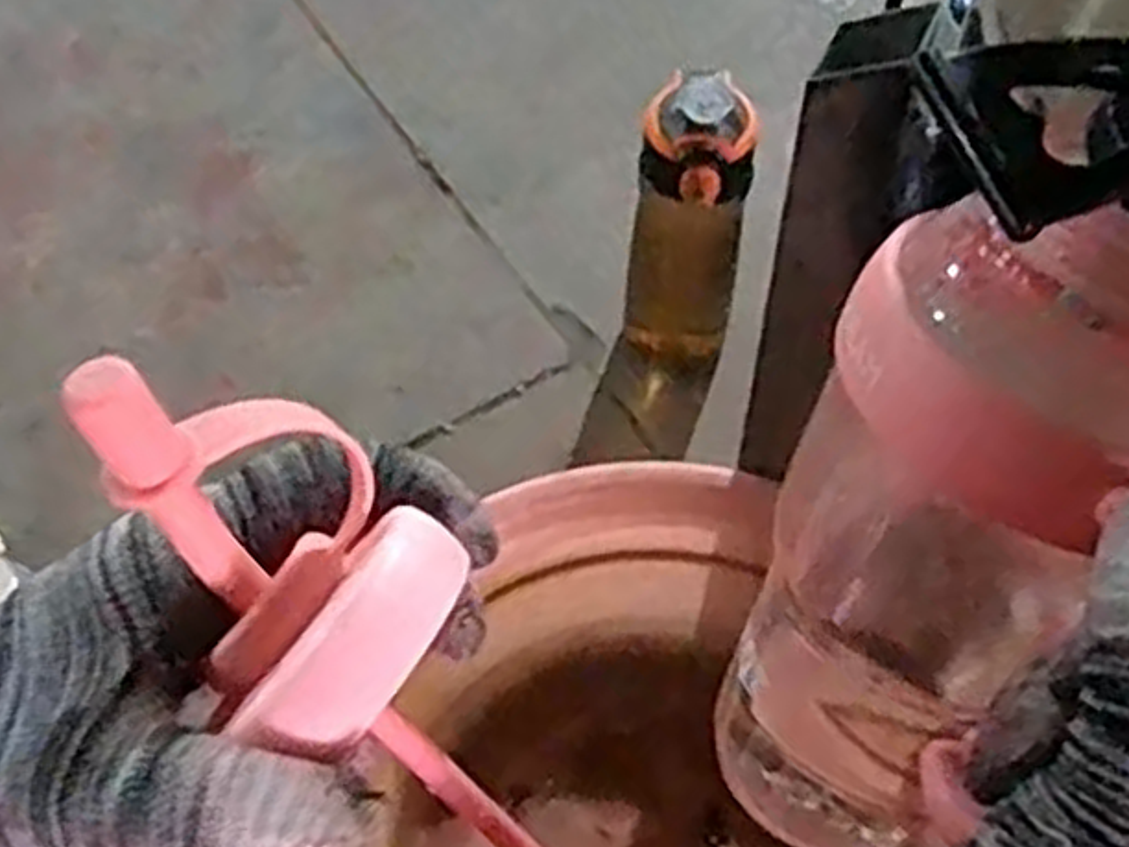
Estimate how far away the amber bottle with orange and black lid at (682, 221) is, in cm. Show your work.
Opposite edges: (708, 70), (671, 367)
True size ≈ 19.3 cm
Apparent size = √((708 − 671)² + (367 − 70)²) = 299 px
Focal length ≈ 1220 px
Depth = focal length × true size ÷ apparent size = 1220 × 19.3 ÷ 299 = 78.7 cm
